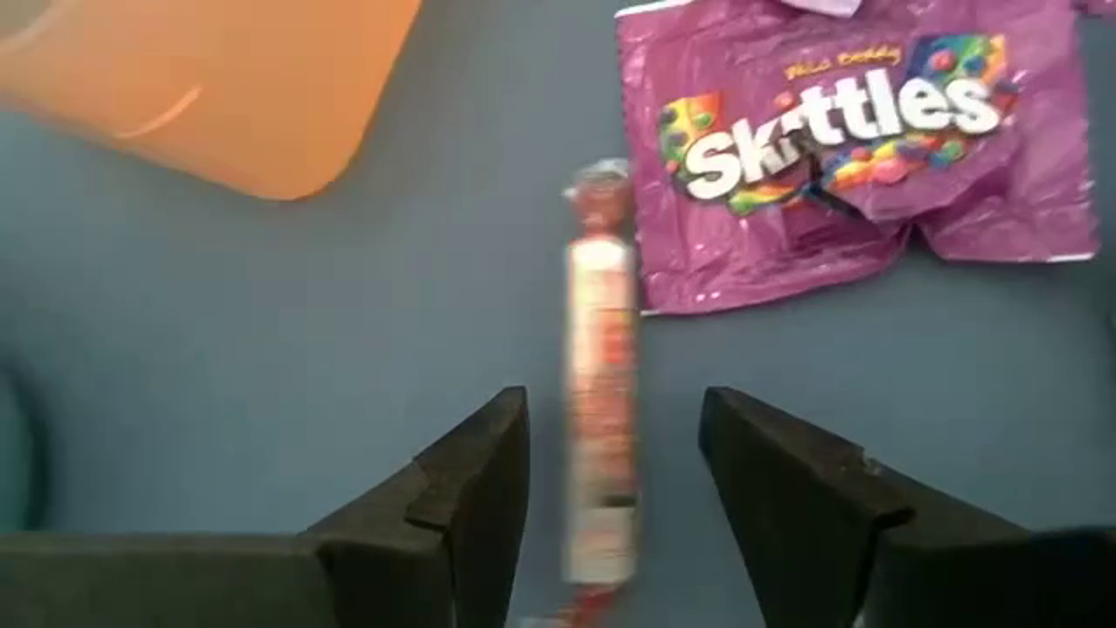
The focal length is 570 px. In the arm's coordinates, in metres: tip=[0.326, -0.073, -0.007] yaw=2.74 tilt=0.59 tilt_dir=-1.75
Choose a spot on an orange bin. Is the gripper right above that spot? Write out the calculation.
Orange bin: at (227, 88)
Where the gripper would land: (614, 418)
Error right in the picture: about -0.065 m
Error up in the picture: about 0.056 m
Picture right, in the arm's axes = (cos(yaw), sin(yaw)) = (cos(2.74), sin(2.74)) = (-0.920, 0.391)
Picture up, in the arm's axes = (-sin(yaw), cos(yaw)) = (-0.391, -0.920)
Move = error right * picture right + error up * picture up = -0.065 * (-0.920, 0.391) + 0.056 * (-0.391, -0.920) = (0.038, -0.077) m
New position = tip + move = (0.326, -0.073) + (0.038, -0.077) = (0.364, -0.150) m
Length of the move = sqrt(0.038^2 + (-0.077)^2) = 0.086 m
Lined up (within 0.02 m)? 0.086 >= 0.02, so no
